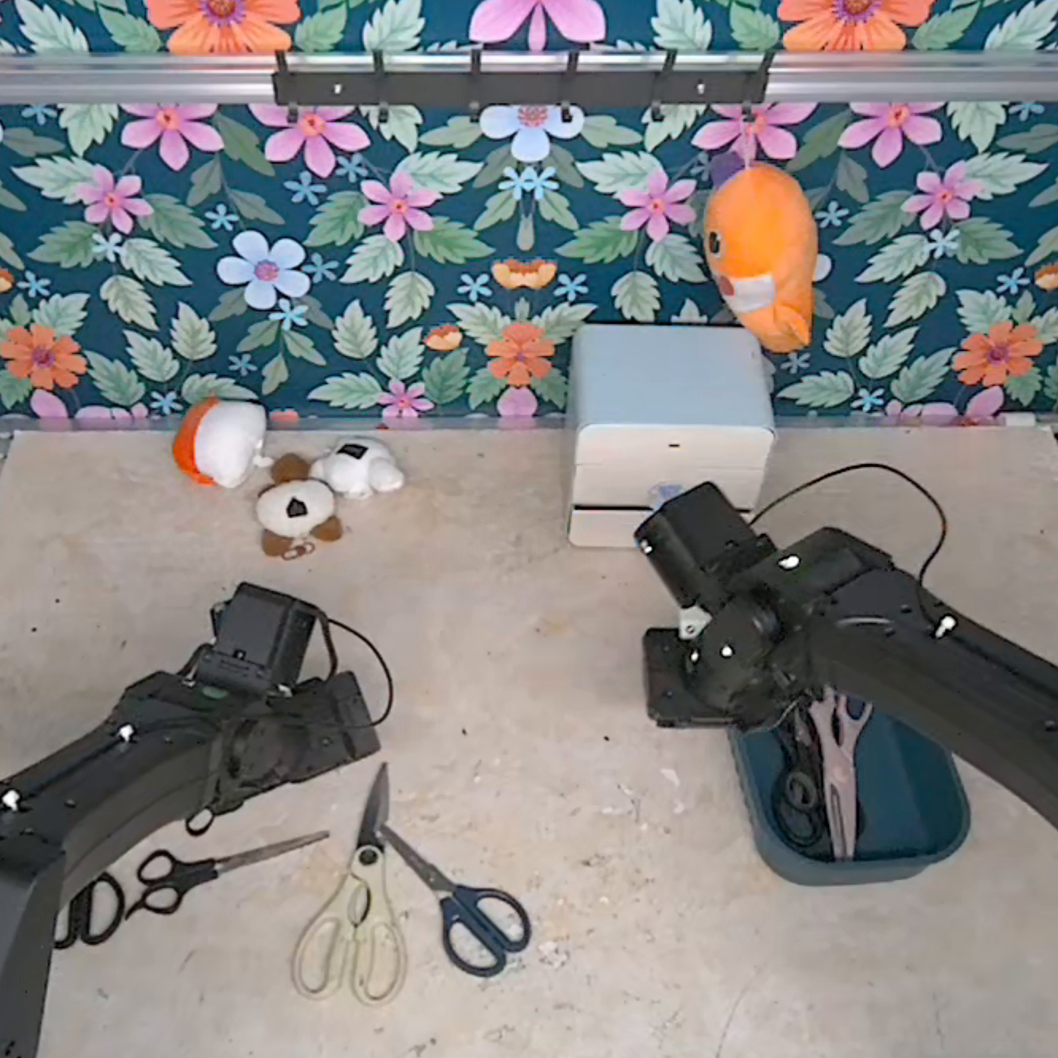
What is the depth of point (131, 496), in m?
1.183
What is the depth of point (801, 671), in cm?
64.7
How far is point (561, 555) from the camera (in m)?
1.120
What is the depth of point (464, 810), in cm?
96.4
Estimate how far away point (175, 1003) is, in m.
0.858
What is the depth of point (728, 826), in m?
0.944
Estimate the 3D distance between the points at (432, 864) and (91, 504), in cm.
52.4
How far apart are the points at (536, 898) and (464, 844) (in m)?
0.071
